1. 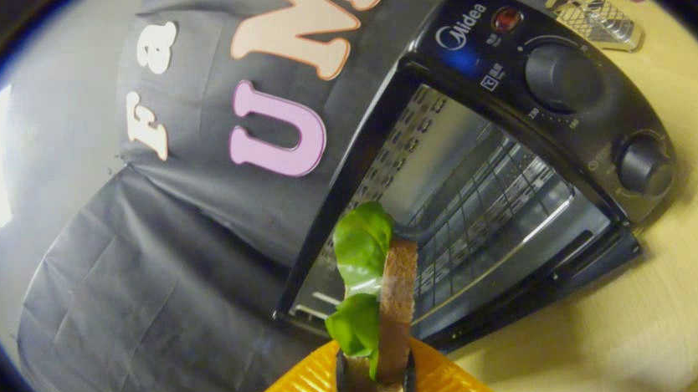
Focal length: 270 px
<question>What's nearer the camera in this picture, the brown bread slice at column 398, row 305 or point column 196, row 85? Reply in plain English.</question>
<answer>I'd say the brown bread slice at column 398, row 305.</answer>
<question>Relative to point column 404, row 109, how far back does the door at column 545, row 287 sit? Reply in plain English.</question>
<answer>The door at column 545, row 287 sits 32 mm further back.</answer>
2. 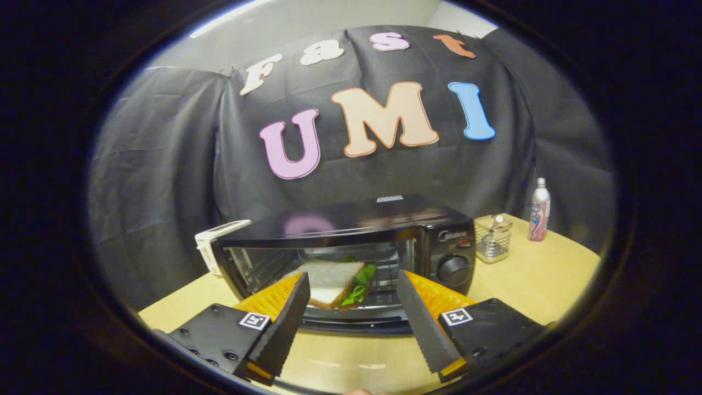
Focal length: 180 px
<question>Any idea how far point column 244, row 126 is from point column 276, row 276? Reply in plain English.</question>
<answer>About 857 mm, straight-line.</answer>
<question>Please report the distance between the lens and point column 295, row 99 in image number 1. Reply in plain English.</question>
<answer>It's roughly 653 mm from the lens.</answer>
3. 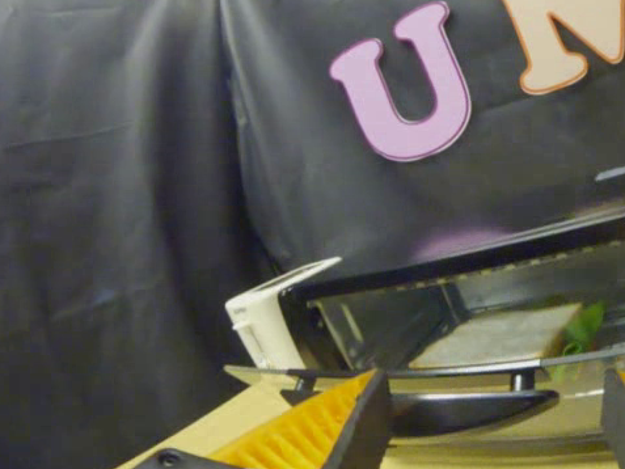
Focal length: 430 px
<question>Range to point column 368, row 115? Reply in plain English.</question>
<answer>Looks like 859 mm.</answer>
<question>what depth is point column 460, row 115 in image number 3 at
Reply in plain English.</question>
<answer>711 mm, roughly.</answer>
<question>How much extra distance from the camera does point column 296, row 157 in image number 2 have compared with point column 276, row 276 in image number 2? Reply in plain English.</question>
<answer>405 mm farther.</answer>
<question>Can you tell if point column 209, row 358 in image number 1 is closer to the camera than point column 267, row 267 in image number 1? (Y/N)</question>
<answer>Y</answer>
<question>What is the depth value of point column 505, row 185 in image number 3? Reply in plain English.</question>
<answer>Close to 693 mm.</answer>
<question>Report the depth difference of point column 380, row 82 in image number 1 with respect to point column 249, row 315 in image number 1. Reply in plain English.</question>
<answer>Estimated -245 mm.</answer>
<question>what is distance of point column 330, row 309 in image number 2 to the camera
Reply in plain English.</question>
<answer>It's about 177 mm away.</answer>
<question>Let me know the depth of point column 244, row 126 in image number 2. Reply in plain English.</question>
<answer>Close to 712 mm.</answer>
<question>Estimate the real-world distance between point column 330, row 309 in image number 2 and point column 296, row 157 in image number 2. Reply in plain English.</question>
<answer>~668 mm</answer>
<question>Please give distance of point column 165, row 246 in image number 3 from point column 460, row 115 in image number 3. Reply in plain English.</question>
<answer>Just about 718 mm.</answer>
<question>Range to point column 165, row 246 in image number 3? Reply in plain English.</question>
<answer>Point column 165, row 246 in image number 3 sits about 967 mm away.</answer>
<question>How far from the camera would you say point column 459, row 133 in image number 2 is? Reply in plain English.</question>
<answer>Approximately 549 mm.</answer>
